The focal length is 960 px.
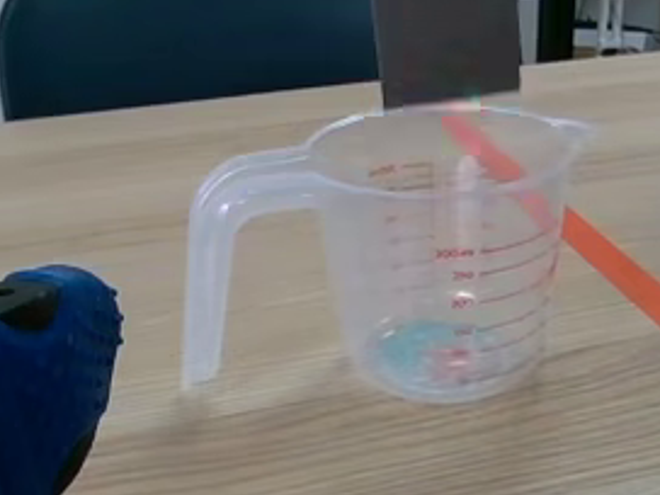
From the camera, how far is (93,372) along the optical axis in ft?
0.39

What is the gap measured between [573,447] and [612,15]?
80.49 inches

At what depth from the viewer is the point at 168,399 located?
1.152 ft

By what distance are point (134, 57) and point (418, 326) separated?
55.9 cm

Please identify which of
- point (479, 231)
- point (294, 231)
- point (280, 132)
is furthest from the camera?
point (280, 132)

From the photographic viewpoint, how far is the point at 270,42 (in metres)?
0.84

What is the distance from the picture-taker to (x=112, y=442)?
0.33 meters

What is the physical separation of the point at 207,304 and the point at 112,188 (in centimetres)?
23.6

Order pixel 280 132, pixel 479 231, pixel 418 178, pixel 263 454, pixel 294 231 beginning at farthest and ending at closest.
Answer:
pixel 280 132
pixel 294 231
pixel 418 178
pixel 263 454
pixel 479 231

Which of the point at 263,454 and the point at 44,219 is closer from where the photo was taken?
the point at 263,454

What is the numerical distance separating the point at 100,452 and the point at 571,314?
0.19 metres

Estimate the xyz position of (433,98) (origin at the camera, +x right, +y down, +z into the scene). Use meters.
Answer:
(0.032, -0.045, 0.297)

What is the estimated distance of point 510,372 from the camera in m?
0.34

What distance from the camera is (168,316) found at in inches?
16.09

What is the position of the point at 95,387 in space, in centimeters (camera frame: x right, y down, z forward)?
(-2.9, 1.8, 12.1)

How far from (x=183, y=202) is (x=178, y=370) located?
0.17 m

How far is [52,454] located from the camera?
0.11 metres

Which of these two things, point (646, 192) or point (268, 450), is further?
point (646, 192)

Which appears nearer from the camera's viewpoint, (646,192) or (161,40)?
(646,192)

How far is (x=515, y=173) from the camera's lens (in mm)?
348

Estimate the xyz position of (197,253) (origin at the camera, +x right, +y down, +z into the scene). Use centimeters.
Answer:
(-4.4, 0.3, 32.8)

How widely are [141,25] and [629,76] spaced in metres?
0.40

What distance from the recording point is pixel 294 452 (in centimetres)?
31.7
